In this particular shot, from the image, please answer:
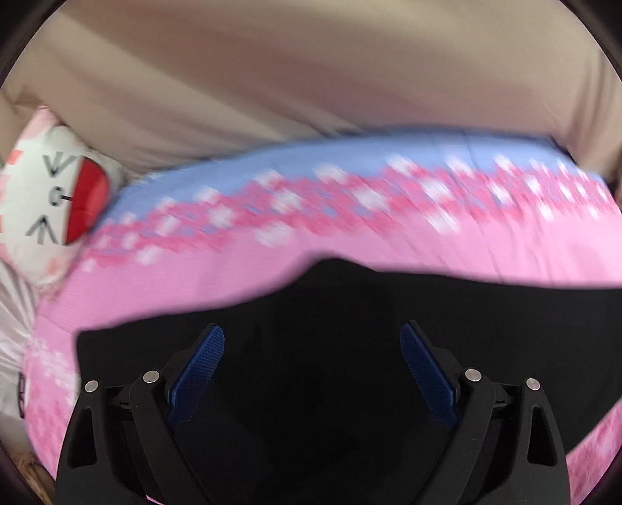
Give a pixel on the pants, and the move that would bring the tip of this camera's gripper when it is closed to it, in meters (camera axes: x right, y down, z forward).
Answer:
(319, 311), offset (0.006, 0.007, 0.059)

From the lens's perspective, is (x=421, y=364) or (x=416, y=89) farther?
(x=416, y=89)

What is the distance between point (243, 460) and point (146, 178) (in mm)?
548

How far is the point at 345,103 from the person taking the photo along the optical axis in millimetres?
279

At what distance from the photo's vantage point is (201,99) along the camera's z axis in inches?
10.37

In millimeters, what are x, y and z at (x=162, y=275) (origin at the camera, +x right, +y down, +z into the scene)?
(-189, 20, 262)

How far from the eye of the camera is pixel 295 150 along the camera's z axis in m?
0.363

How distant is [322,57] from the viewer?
20.3 cm

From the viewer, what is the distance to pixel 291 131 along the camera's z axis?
34.0cm

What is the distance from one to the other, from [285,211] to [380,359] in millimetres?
199

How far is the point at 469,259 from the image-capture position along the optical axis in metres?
0.208

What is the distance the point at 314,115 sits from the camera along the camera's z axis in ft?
1.002

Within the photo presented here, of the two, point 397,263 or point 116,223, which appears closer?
point 397,263

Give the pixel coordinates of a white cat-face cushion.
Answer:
(51,202)

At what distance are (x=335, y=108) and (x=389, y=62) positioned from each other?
10.8cm

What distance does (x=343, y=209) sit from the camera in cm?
27.3

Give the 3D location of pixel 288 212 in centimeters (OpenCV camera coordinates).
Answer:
(-2.8, -5.6, 28.4)

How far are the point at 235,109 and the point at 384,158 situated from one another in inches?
9.08

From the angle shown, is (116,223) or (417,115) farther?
(116,223)
